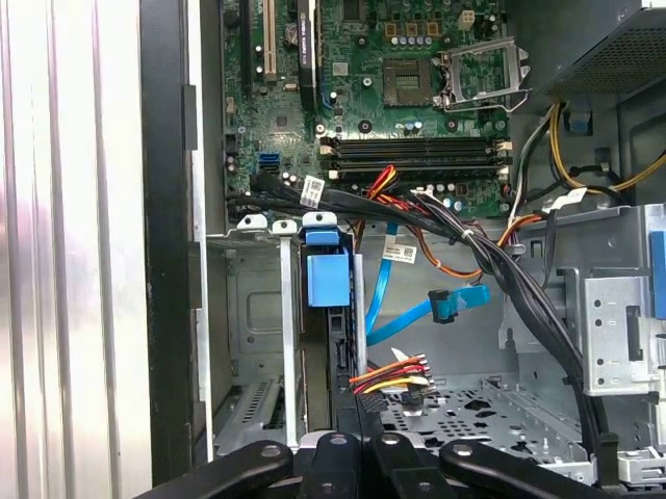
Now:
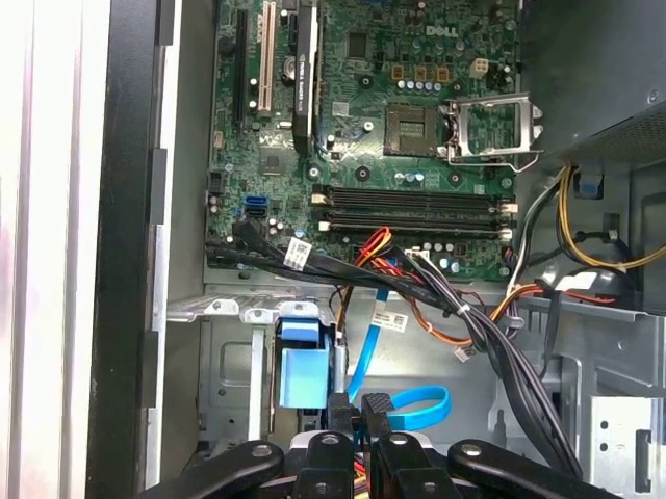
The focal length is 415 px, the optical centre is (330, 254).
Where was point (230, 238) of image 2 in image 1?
[248, 193]
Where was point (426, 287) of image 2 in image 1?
[431, 218]
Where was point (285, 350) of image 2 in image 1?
[310, 257]
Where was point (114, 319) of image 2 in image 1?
[162, 231]
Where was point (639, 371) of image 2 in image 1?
[627, 259]
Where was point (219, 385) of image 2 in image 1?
[247, 333]
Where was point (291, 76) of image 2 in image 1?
[293, 40]
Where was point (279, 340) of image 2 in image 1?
[304, 248]
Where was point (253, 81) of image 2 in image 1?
[258, 48]
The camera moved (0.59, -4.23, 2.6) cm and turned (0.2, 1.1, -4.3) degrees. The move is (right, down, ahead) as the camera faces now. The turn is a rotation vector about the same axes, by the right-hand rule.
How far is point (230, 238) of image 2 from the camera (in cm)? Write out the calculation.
In image 1: (248, 193)
Lens distortion: small
With the camera's turn undone = (248, 193) rotated by (-0.2, -1.1, 4.3) degrees = (245, 188)
Shift in y = 188 - 238 = -50 px
Pixels from centre = 188 - 254 = -66 px
Depth = (focal length * move down - pixels from centre * move ahead) / shift = (415 * (-4.23) - (-66) * 2.6) / (-50) = (-1755.45 - (-171.6)) / (-50) = -1583.85 / (-50) = 31.7 cm
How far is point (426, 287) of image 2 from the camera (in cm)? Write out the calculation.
In image 1: (431, 218)
Lens distortion: small
With the camera's turn undone = (431, 218) rotated by (-0.2, -1.1, 4.3) degrees = (425, 227)
Shift in y = 227 - 287 = -60 px
Pixels from centre = 227 - 254 = -27 px
Depth = (focal length * move down - pixels from centre * move ahead) / shift = (415 * (-4.23) - (-27) * 2.6) / (-60) = (-1755.45 - (-70.2)) / (-60) = -1685.25 / (-60) = 28.1 cm
